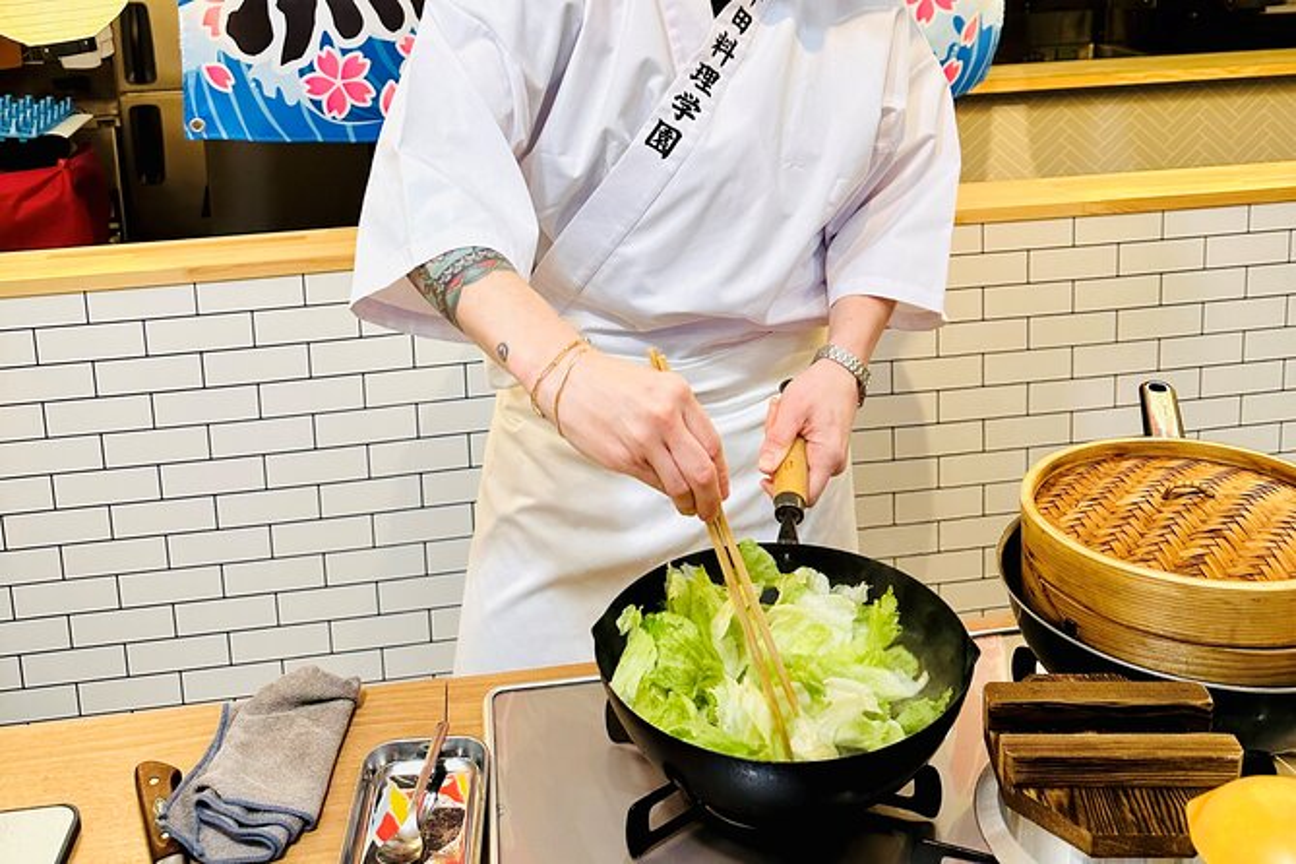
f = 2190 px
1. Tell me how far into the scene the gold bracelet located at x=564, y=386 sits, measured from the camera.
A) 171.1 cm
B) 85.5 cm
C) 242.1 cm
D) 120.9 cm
A) 171.1 cm
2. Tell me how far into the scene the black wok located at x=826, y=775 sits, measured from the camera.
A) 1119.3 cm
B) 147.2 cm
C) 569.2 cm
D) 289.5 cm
B) 147.2 cm
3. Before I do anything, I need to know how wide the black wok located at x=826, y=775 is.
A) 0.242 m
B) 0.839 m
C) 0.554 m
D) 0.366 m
A) 0.242 m
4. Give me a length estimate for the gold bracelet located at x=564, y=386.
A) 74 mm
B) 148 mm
A) 74 mm
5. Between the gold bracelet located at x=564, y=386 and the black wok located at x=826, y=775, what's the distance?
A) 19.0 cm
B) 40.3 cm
B) 40.3 cm
